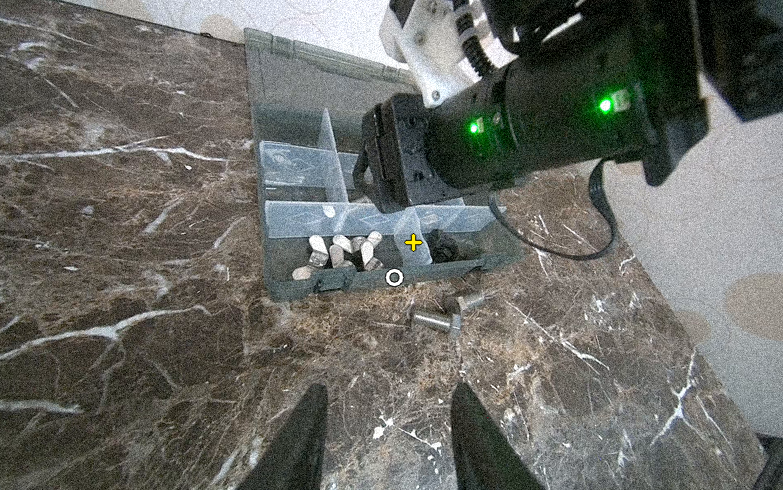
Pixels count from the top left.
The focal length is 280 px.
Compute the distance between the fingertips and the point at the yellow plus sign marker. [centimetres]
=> Around 20.7cm.
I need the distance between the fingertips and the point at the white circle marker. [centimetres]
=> Around 17.3cm.
